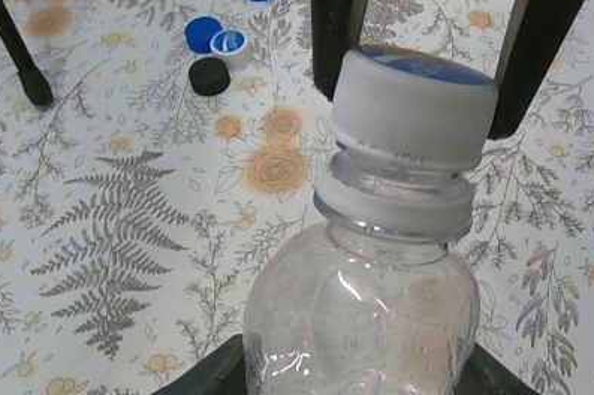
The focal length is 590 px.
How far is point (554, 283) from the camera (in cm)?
35.8
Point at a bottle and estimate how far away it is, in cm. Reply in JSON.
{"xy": [362, 308], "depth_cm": 11.4}
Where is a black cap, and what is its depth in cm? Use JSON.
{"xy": [210, 77], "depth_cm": 43.9}
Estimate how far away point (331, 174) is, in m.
0.112
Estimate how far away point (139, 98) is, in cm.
44.6
